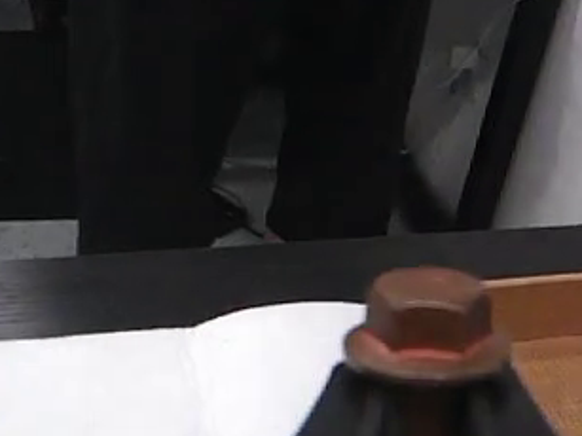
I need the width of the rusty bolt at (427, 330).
Probably around 1.5 centimetres.
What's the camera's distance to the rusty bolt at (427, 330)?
10.8 centimetres.
